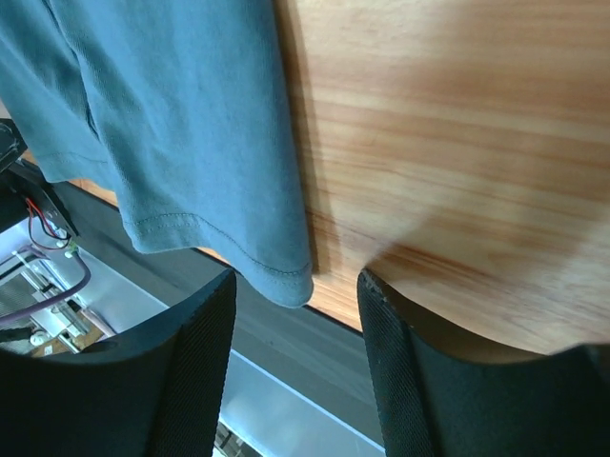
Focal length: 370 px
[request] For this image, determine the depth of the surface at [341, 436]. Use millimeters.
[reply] 291 mm.
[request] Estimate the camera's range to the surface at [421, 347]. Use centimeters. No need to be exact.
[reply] 7 cm.
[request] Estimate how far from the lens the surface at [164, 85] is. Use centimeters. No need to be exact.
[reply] 13 cm.
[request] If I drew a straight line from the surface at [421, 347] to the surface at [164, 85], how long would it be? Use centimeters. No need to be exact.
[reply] 12 cm.
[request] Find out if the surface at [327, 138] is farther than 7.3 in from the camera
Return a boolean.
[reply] False
